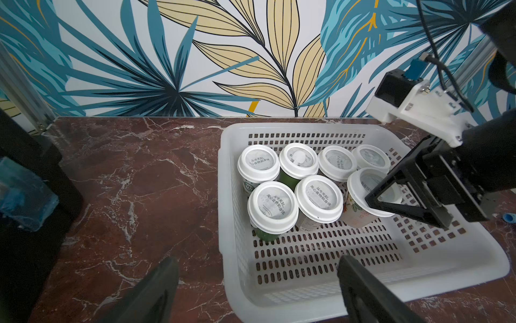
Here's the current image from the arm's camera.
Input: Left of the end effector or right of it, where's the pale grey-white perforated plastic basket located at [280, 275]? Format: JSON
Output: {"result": "right"}
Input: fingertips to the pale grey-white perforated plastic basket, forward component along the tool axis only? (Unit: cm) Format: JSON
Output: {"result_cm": 10.5}
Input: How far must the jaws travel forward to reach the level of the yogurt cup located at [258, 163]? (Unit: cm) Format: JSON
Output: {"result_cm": 20.6}
